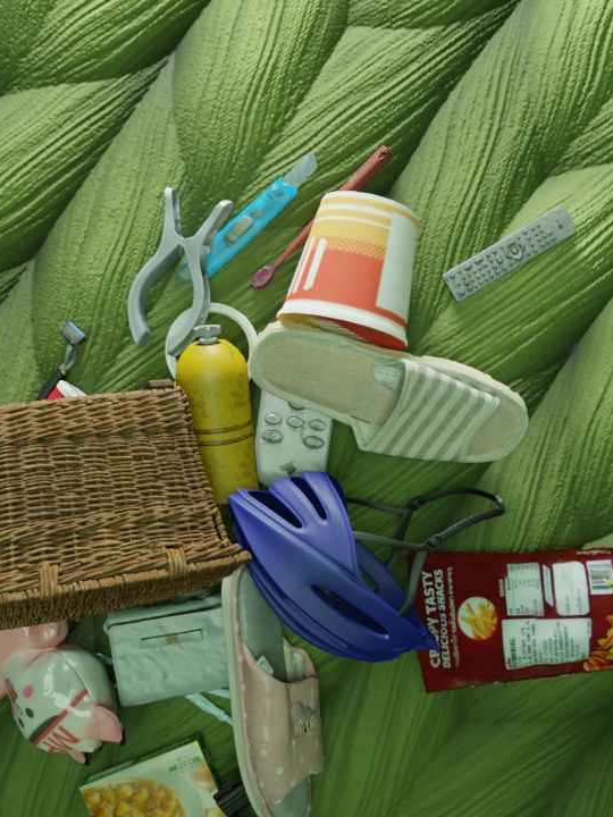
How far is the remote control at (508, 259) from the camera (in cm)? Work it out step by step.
Opposite edges: (448, 290), (572, 216)
Real span across the line of sight ≈ 14.1 cm
Apparent span = √((572 - 448)² + (290 - 216)²) = 144 px
Focal length ≈ 1040 px
Distance = focal length · real span / apparent span = 1040 · 14.1 / 144 = 101.8 cm
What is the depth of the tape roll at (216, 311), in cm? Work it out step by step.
Opposite edges: (165, 359), (252, 324)
Real span across the line of sight ≈ 9.4 cm
Apparent span = √((252 - 165)² + (359 - 324)²) = 94 px
Distance = focal length · real span / apparent span = 1040 · 9.4 / 94 = 104.0 cm
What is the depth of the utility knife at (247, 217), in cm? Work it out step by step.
Opposite edges: (184, 282), (316, 160)
Real span across the line of sight ≈ 17.8 cm
Apparent span = √((316 - 184)² + (282 - 160)²) = 180 px
Distance = focal length · real span / apparent span = 1040 · 17.8 / 180 = 102.8 cm
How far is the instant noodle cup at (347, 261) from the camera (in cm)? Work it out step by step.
Opposite edges: (377, 195), (341, 333)
Real span across the line of sight ≈ 13.5 cm
Apparent span = √((377 - 341)² + (333 - 195)²) = 143 px
Distance = focal length · real span / apparent span = 1040 · 13.5 / 143 = 98.2 cm
